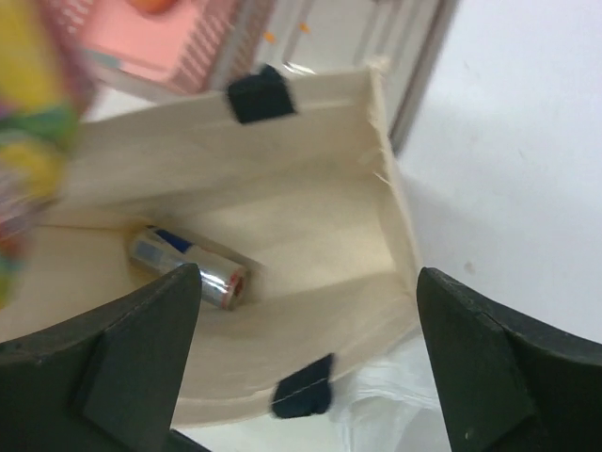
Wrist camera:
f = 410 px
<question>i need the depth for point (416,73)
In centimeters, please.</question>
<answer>Approx. 47.6 cm</answer>
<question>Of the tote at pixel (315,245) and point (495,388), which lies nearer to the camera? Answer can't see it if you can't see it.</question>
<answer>Point (495,388)</answer>
